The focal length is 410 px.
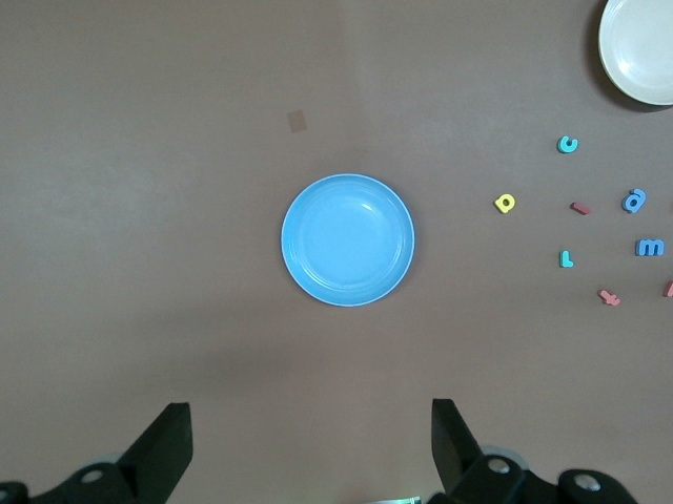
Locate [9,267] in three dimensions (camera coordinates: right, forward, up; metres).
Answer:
(-0.525, 0.643, -0.017)

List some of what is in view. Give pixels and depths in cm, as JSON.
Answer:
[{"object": "cream-white plate", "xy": [641, 46], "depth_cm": 58.0}, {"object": "blue plate", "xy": [347, 239], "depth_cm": 62.1}]

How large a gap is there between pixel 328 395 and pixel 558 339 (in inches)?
14.95

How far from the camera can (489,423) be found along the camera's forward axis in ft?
2.184

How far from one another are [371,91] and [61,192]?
0.500 m

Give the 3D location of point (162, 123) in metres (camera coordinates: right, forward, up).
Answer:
(-0.267, 0.609, 0.201)

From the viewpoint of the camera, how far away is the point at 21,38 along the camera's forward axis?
23.44 inches

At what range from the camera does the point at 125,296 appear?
64.7 centimetres

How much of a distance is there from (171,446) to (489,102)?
0.614 meters

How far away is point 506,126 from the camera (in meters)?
0.602

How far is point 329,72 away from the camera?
1.953 ft

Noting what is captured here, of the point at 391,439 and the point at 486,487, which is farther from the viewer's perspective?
the point at 391,439

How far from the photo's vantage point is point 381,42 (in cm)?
58.8

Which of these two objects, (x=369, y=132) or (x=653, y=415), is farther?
(x=653, y=415)

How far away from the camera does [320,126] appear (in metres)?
0.607

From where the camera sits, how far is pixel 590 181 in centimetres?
61.1

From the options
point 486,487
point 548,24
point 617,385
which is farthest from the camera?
point 617,385

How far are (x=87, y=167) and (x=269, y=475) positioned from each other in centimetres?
57.7
